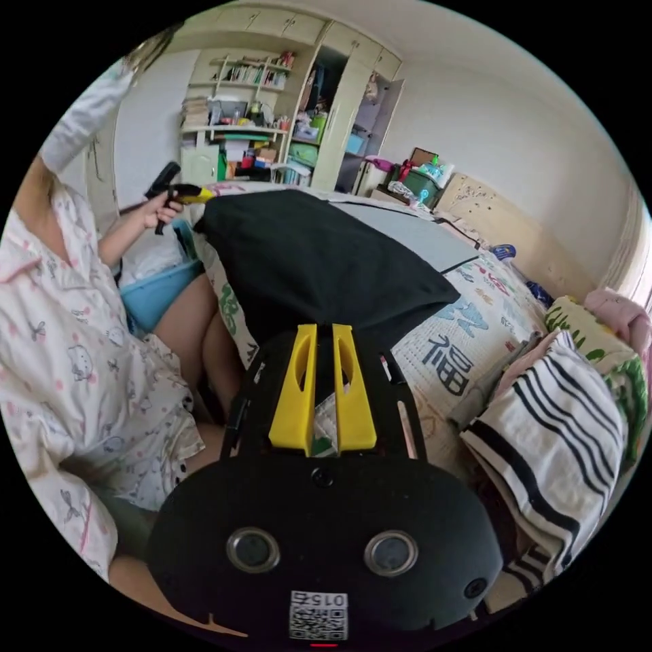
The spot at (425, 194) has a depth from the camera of 3.396 m.
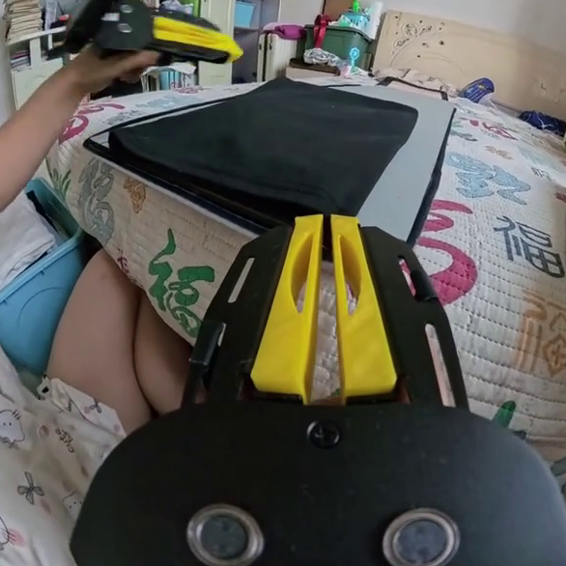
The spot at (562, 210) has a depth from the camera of 0.538 m.
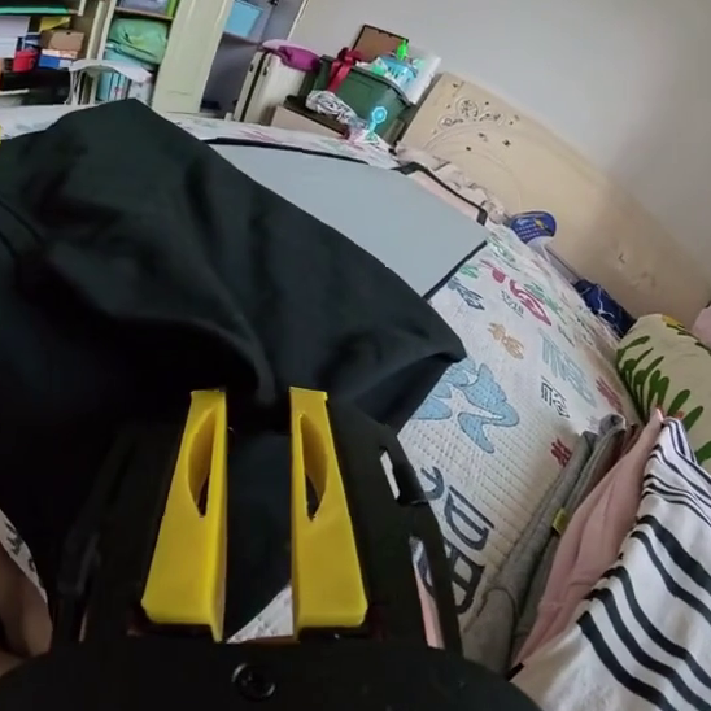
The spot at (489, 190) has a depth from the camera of 4.289 m.
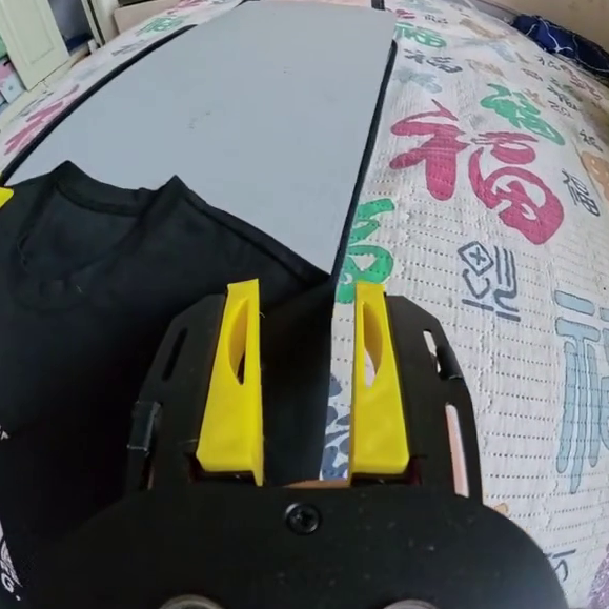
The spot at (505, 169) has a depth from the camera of 0.537 m.
